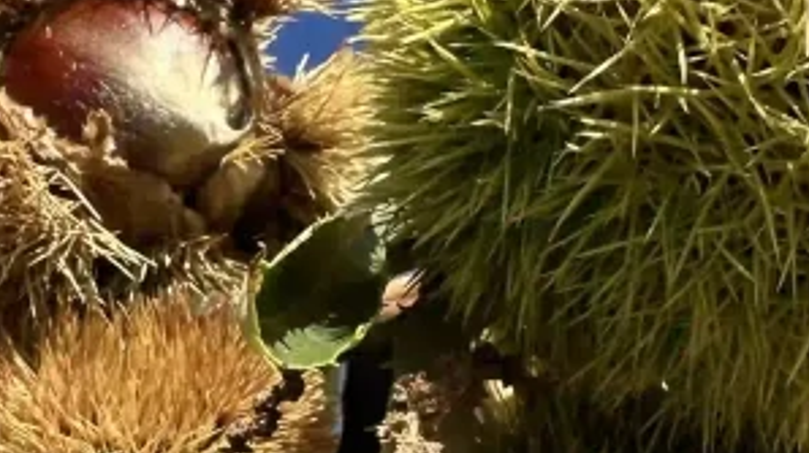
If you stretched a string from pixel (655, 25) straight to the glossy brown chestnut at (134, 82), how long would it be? The actual distance between pixel (655, 25) and the glossy brown chestnut at (134, 82) is close to 10.3 cm.
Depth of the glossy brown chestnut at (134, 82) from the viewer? From the lens, the glossy brown chestnut at (134, 82) is about 40.0 cm away.
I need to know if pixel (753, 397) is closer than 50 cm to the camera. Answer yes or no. Yes.
